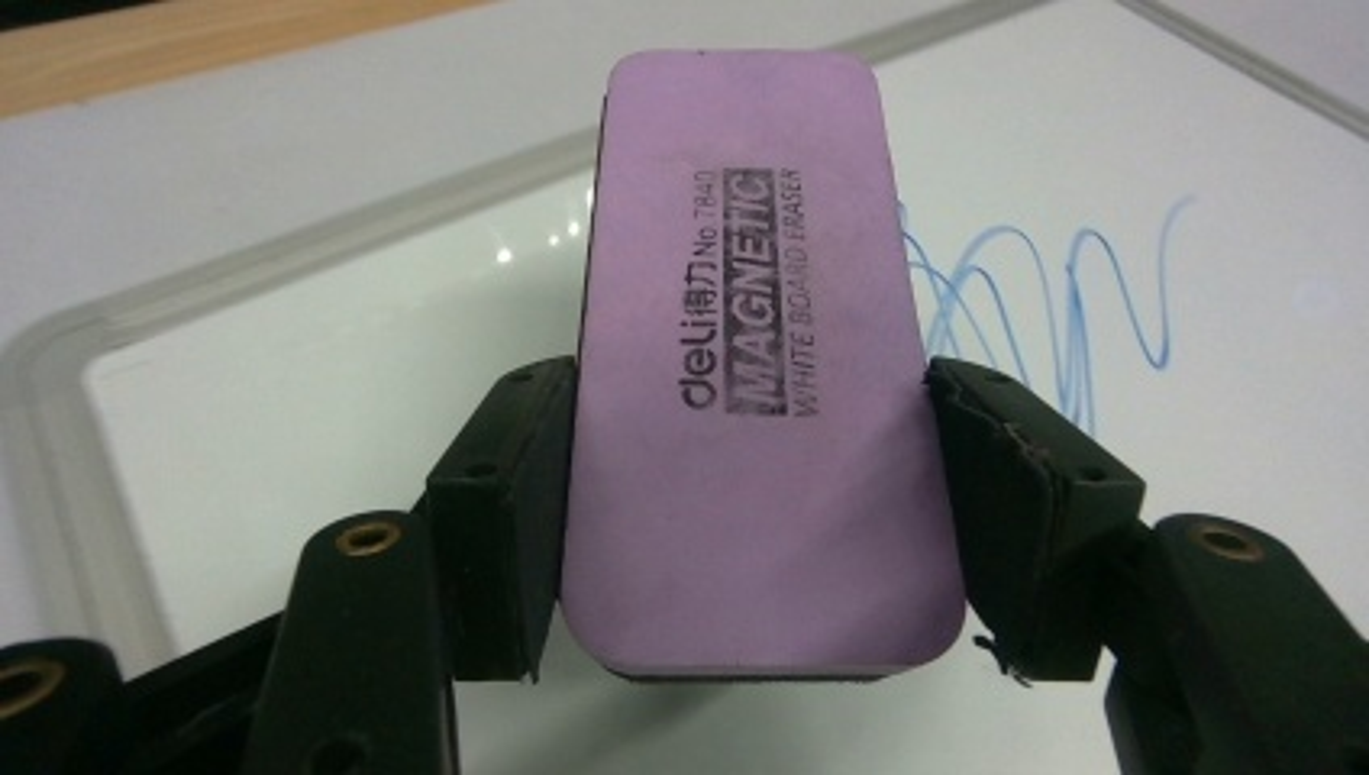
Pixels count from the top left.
Question: If fog creeps into the image from the top edge, which of the blue scribble at column 973, row 272 or the purple magnetic eraser at column 763, row 566 is swallowed first?
[1] the purple magnetic eraser
[2] the blue scribble
Answer: 2

Question: Looking from the bottom of the picture upward, is the blue scribble at column 973, row 272 seen earlier than the purple magnetic eraser at column 763, row 566?
[1] yes
[2] no
Answer: 2

Question: From the camera's view, a person staring at the blue scribble at column 973, row 272 hears 'look at the purple magnetic eraser at column 763, row 566'. Which way do they turn, right or left?
[1] left
[2] right
Answer: 1

Question: If you swept your gaze across the photo from one side edge to the other, which edge, left or right, should you start from to reach the blue scribble at column 973, row 272 as late as possible?
[1] left
[2] right
Answer: 1

Question: Subtracting the camera distance of the purple magnetic eraser at column 763, row 566 from that of the blue scribble at column 973, row 272, is the result positive or negative?
[1] positive
[2] negative
Answer: 1

